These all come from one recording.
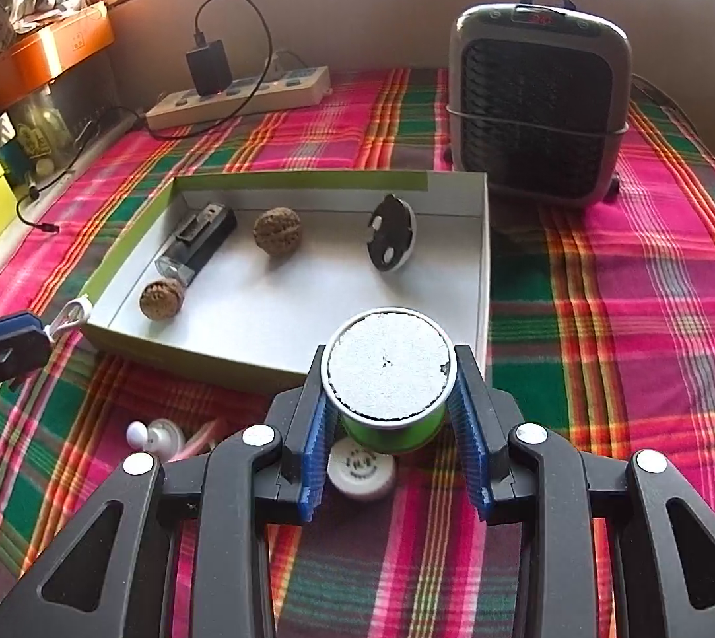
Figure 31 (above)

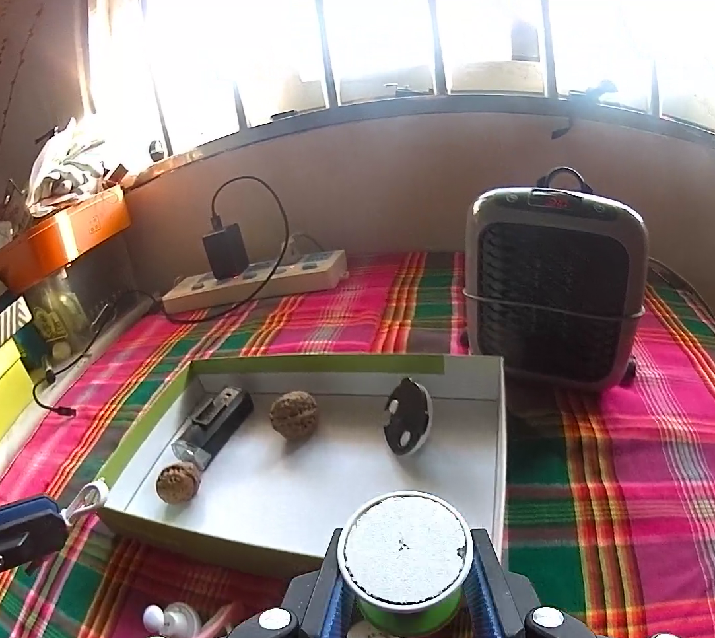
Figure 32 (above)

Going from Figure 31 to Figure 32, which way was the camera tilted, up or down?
Up

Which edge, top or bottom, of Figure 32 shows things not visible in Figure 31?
Top

